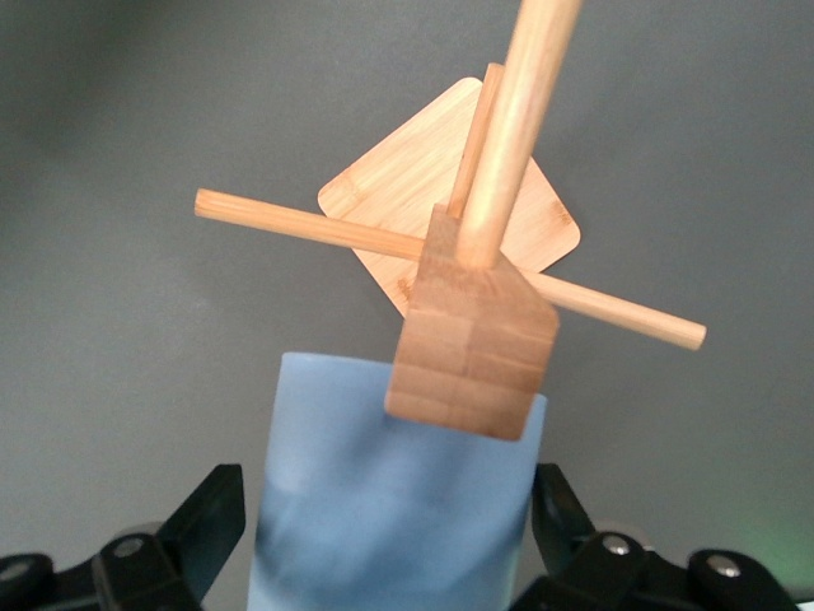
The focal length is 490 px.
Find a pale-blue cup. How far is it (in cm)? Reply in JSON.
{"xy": [388, 512], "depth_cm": 12.6}
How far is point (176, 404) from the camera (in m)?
0.472
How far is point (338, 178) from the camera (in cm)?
41.0
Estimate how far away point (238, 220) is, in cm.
17.5
